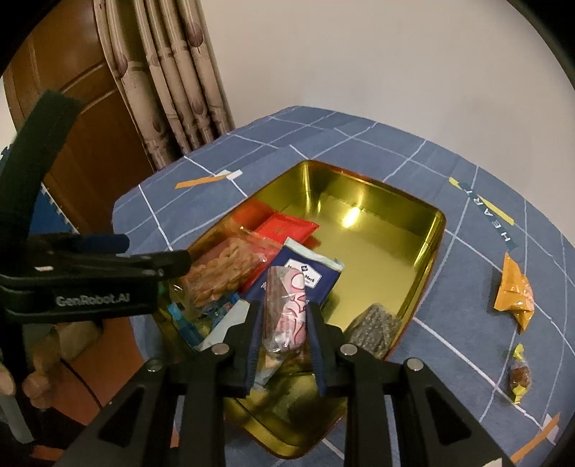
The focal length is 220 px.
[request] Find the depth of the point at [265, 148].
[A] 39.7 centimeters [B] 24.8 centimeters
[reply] [A] 39.7 centimeters
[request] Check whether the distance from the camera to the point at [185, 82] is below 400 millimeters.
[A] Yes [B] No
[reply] [B] No
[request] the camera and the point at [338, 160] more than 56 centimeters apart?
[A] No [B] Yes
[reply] [A] No
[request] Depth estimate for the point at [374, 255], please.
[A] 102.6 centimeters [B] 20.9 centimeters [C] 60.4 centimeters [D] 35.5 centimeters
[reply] [B] 20.9 centimeters
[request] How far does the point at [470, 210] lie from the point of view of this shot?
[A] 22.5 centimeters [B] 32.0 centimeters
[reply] [A] 22.5 centimeters
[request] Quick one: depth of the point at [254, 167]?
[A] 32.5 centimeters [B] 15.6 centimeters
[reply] [A] 32.5 centimeters
